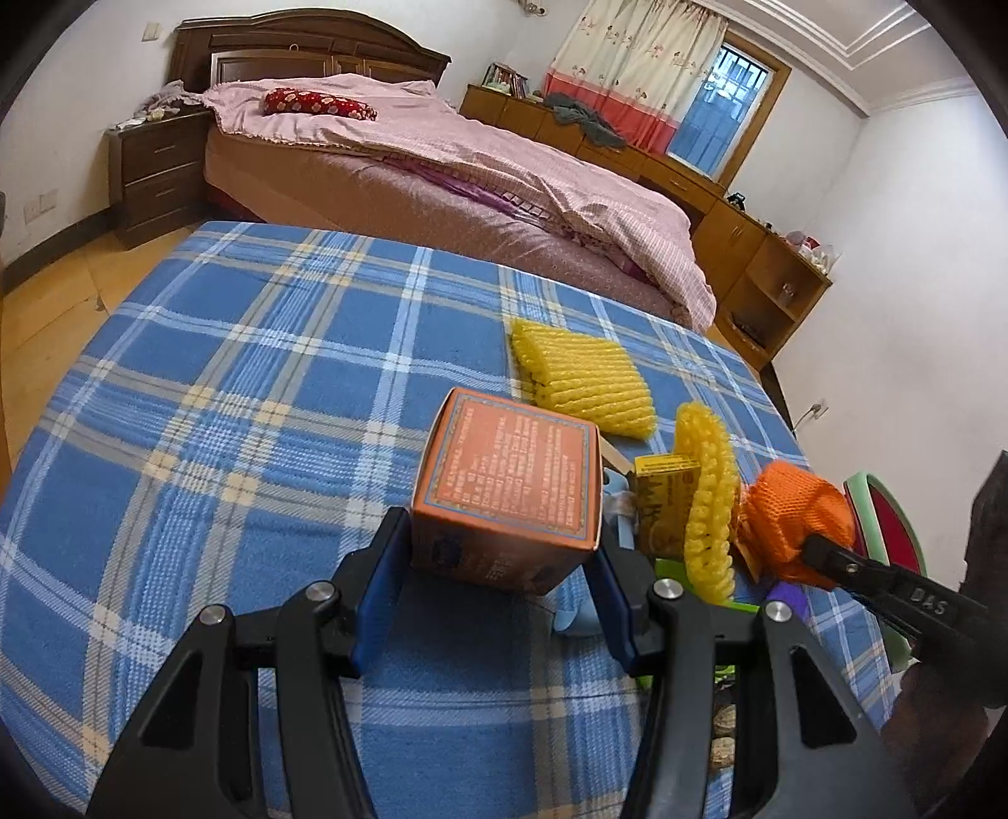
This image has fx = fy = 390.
> Is the small carton located at <509, 479>'s width bigger than 8.1 centimetres?
(a) Yes
(b) No
(b)
> I'd like to know the distance between the small carton located at <509, 479> and the orange plastic bag located at <789, 504>.
(a) 151.3 centimetres
(b) 17.0 centimetres
(c) 73.0 centimetres
(d) 35.2 centimetres
(b)
> Between the small carton located at <509, 479> and the orange plastic bag, which is at greater depth?
(a) the orange plastic bag
(b) the small carton
(a)
